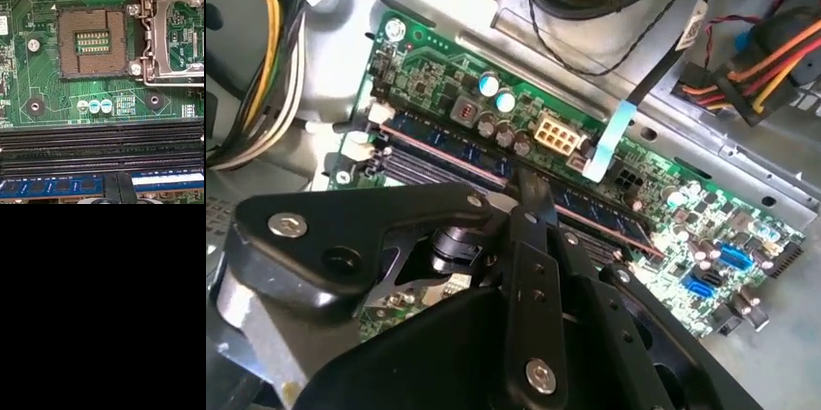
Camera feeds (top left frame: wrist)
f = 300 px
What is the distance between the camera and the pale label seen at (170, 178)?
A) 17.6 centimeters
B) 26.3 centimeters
A
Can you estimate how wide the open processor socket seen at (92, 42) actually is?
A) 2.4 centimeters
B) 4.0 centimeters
B
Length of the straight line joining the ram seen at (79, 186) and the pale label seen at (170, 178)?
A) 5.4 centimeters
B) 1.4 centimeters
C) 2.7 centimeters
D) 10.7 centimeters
A
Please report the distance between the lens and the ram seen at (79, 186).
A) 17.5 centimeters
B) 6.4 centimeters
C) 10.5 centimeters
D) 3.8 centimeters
A
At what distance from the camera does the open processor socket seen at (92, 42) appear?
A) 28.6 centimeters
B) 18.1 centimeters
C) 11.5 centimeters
B
